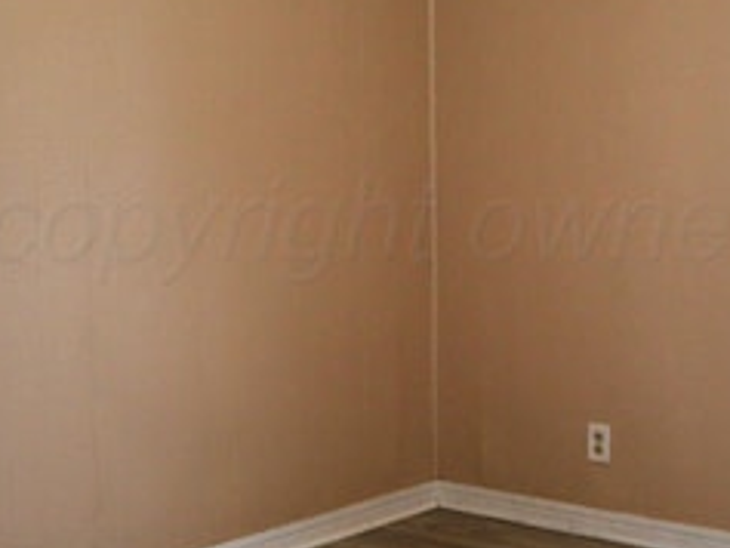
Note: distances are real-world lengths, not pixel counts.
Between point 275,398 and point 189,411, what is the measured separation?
383mm

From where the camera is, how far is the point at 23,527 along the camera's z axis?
3749mm

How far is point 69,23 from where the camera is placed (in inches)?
148

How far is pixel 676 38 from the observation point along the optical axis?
4358 mm

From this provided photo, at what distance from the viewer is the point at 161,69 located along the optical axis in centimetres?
403

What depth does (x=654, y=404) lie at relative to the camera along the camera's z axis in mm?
4517

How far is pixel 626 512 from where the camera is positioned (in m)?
4.61

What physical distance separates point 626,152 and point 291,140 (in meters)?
1.12

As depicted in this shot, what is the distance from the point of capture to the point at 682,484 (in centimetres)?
447

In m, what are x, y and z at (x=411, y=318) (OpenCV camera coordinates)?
(0.17, 0.16, 4.99)

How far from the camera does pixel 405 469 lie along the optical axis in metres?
5.00

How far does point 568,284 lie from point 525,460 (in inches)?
26.1

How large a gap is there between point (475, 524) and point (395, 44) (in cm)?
174

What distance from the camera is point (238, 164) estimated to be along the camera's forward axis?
431 cm

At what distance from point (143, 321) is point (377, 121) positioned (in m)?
1.23

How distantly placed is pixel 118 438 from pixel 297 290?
848 millimetres

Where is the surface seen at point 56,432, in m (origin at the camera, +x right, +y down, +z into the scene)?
(-0.85, 0.44, 3.82)

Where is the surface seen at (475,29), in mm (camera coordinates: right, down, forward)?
(401, -882, 4865)
